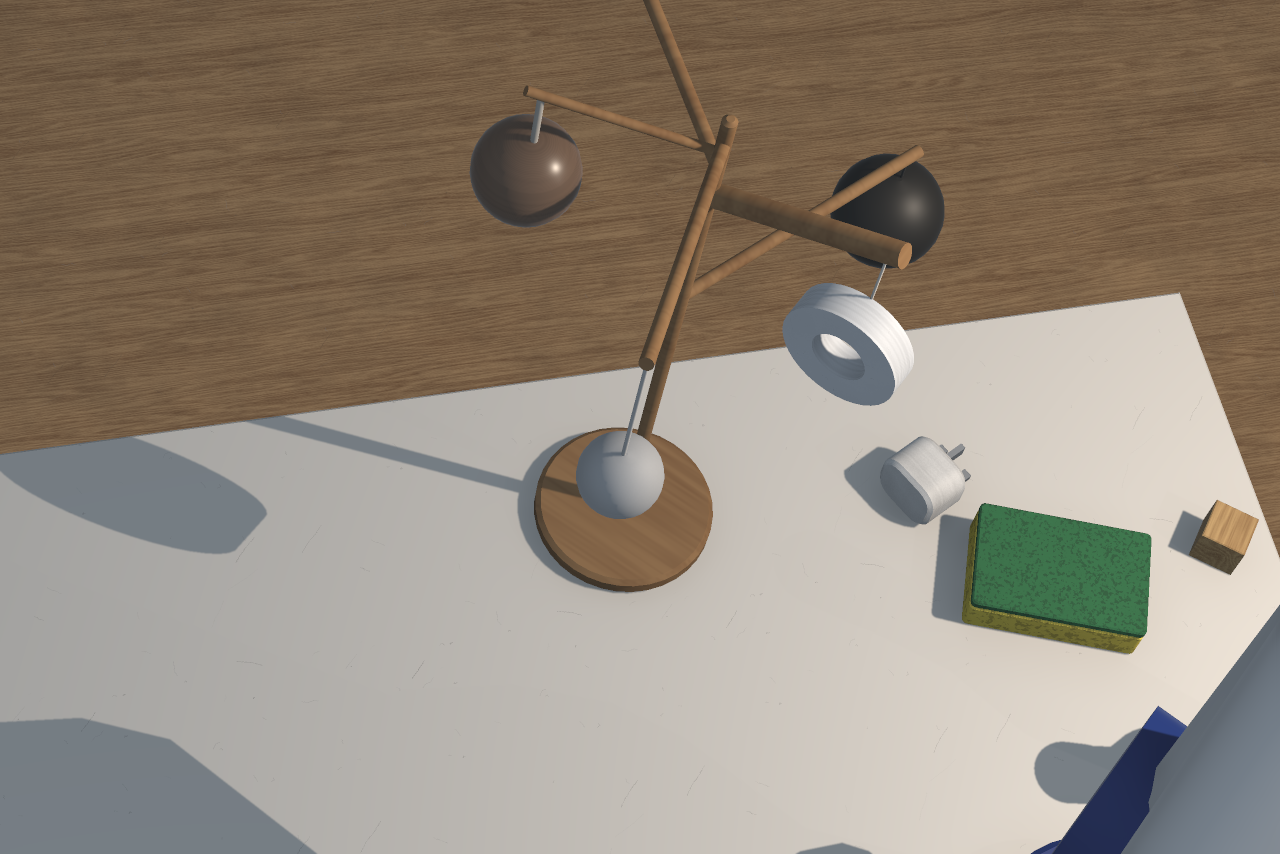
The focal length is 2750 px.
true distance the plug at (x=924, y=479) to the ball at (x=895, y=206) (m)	0.21
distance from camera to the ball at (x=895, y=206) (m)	1.57
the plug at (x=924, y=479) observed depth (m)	1.71
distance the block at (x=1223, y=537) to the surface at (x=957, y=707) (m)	0.21
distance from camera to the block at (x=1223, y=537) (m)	1.73
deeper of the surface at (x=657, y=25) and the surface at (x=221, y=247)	surface at (x=221, y=247)
